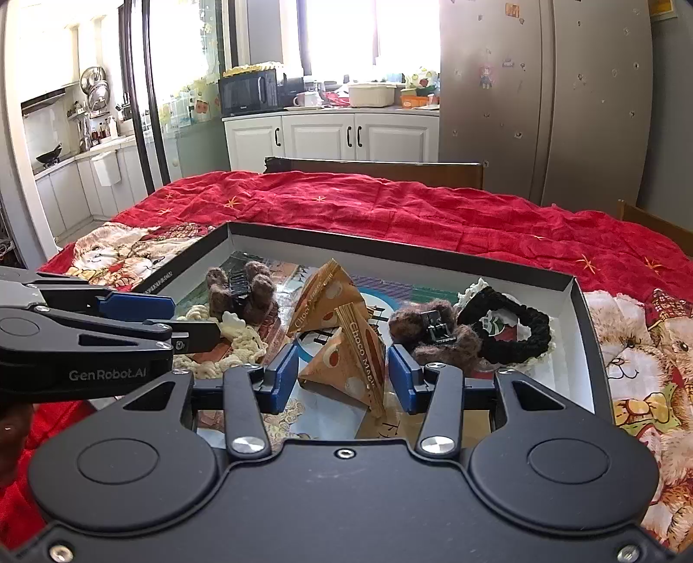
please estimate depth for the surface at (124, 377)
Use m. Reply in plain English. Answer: The distance between the camera and the surface at (124, 377) comes out to 0.10 meters.
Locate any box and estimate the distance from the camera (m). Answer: (399, 253), 0.25 meters
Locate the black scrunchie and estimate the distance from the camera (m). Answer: (519, 329), 0.20 meters
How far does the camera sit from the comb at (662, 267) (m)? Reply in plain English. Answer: I can't tell, because I don't see any comb.
